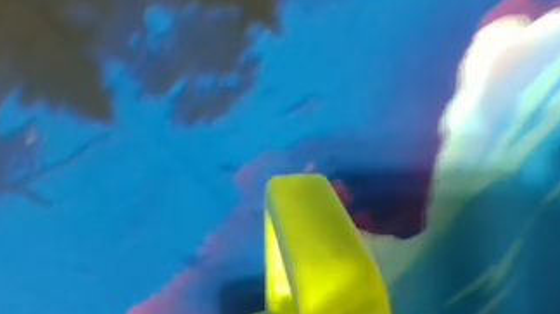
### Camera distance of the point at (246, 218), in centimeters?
39.7 centimeters, roughly.

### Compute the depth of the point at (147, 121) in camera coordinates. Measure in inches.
Estimated at 15.3 inches.

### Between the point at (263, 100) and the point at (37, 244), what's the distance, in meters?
About 0.135 meters, straight-line.

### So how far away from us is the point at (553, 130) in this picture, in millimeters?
It's 426 millimeters away.

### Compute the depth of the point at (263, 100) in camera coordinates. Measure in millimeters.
Maybe 399 millimeters.

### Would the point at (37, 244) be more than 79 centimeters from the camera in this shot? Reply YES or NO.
NO

